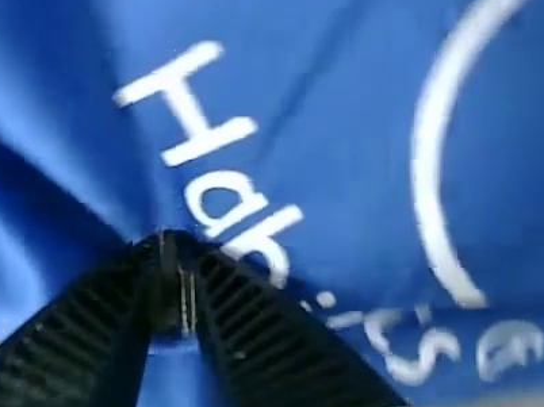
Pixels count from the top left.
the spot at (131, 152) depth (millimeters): 117
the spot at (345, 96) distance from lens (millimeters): 112
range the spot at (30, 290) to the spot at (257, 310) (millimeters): 48
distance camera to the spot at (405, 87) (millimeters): 111
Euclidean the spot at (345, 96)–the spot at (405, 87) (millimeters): 10
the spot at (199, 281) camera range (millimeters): 115
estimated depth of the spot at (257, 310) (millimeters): 107
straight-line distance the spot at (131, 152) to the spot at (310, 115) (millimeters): 35
